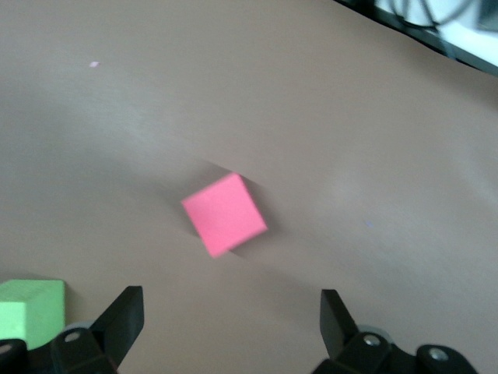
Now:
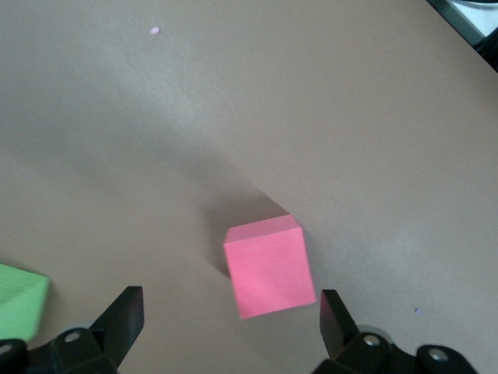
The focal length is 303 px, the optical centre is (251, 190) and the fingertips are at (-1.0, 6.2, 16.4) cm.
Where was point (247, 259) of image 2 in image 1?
[203, 208]
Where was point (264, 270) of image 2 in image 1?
[218, 213]
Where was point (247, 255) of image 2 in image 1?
[202, 206]
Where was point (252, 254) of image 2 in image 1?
[206, 204]
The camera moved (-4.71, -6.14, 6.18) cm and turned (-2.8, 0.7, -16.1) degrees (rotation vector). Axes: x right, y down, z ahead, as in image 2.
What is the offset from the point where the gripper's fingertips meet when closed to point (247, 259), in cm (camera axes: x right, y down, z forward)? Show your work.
Match in image 1: (203, 208)
Lens distortion: small
With the camera's turn undone = (203, 208) rotated by (2.8, -0.7, 16.1) degrees = (198, 179)
Shift in y = 179 − 259 = -80 px
Pixels from centre = 179 − 190 = -11 px
Depth = (focal length × move down − pixels from centre × move ahead) / shift = (303 × (-6.14) − (-11) × 6.18) / (-80) = (-1860.42 − (-67.98)) / (-80) = -1792.44 / (-80) = 22.4 cm
Right of the camera = (x − centre x) × depth / focal length = (247 − 251) × 22.4 / 303 = -0.3 cm
Down from the camera = (y − centre y) × depth / focal length = (259 − 190) × 22.4 / 303 = 5.1 cm
From the fingertips = (right, down, depth) − fingertips = (-0.3, 5.1, 22.4) − (-1.0, 6.2, 16.4) = (0.7, -1.1, 6.0) cm
If I closed now, would that point be between the fingertips? no
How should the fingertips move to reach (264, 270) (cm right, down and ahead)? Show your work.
Match in image 1: (218, 213)
Lens distortion: small
With the camera's turn undone = (218, 213) rotated by (2.8, -0.7, 16.1) degrees = (211, 188)
Shift in y = 188 − 270 = -82 px
Pixels from centre = 188 − 190 = -2 px
Depth = (focal length × move down − pixels from centre × move ahead) / shift = (303 × (-6.14) − (-2) × 6.18) / (-82) = (-1860.42 − (-12.36)) / (-82) = -1848.06 / (-82) = 22.5 cm
Right of the camera = (x − centre x) × depth / focal length = (264 − 251) × 22.5 / 303 = 1.0 cm
Down from the camera = (y − centre y) × depth / focal length = (270 − 190) × 22.5 / 303 = 5.9 cm
From the fingertips = (right, down, depth) − fingertips = (1.0, 5.9, 22.5) − (-1.0, 6.2, 16.4) = (2.0, -0.3, 6.1) cm
If I closed now, would that point be between the fingertips? no
